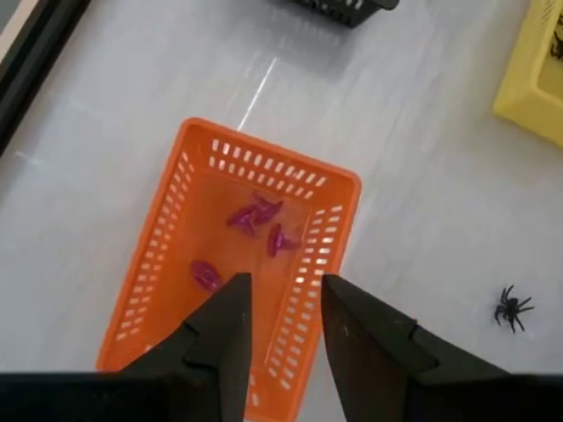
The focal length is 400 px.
Seen from the camera, would moving rightward make the gripper's sideways miss of the black plastic spider at pixel (510, 309) worse?
Answer: No
To measure how far the black plastic spider at pixel (510, 309) is from the gripper, holding the tape's zero end at the gripper, which way would the tape run as seen from the camera, right or left?
Answer: Right
